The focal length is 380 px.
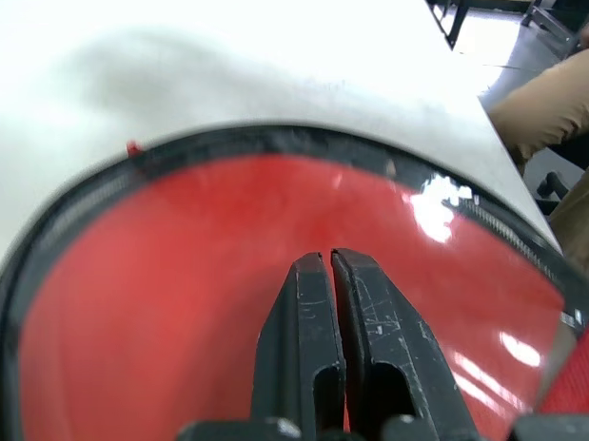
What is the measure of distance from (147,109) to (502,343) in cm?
21.6

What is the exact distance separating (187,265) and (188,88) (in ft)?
0.55

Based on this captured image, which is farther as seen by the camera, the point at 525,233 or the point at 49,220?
the point at 525,233

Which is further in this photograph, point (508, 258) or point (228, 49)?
point (228, 49)

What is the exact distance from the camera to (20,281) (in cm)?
9.7

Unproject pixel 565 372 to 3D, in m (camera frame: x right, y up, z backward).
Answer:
(0.083, -0.047, -0.115)

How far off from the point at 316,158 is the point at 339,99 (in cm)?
12.2

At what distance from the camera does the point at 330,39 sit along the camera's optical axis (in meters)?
0.33

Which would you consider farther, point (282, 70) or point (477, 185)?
point (282, 70)

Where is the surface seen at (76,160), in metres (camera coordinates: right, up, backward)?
(-0.110, 0.031, -0.188)

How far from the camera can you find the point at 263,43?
0.31m

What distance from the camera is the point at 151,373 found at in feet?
0.32

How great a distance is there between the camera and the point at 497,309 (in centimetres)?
13.3

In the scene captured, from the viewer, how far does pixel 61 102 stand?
0.22 m

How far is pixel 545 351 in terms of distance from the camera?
0.12m

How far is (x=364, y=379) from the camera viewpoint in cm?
6.2

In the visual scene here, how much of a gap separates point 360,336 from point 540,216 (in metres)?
0.17

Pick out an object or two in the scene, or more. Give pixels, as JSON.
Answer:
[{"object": "red panel", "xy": [179, 278]}, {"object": "person", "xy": [549, 97]}]
